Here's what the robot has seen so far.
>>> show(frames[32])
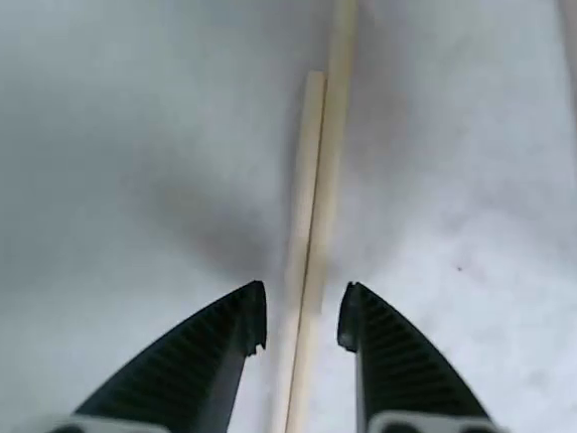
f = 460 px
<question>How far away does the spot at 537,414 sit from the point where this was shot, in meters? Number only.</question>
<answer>0.172</answer>
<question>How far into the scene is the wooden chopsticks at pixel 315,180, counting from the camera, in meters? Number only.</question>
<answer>0.144</answer>
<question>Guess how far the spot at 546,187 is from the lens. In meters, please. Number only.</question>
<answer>0.149</answer>
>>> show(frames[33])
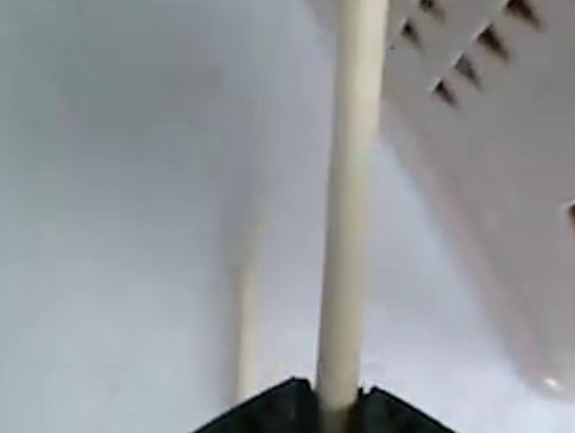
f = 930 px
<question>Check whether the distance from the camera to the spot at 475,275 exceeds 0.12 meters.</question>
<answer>yes</answer>
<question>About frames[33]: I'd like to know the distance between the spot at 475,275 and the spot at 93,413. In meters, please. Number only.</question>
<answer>0.103</answer>
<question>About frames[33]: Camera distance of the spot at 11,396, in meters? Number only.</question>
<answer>0.225</answer>
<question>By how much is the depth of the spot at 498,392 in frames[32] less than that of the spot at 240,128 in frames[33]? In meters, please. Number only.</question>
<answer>0.076</answer>
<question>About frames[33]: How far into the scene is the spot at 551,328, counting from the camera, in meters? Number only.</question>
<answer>0.235</answer>
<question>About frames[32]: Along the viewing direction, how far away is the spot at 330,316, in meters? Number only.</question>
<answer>0.158</answer>
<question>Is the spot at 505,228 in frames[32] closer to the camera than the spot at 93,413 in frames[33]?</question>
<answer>yes</answer>
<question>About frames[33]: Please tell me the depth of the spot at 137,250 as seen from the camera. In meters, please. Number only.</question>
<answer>0.236</answer>
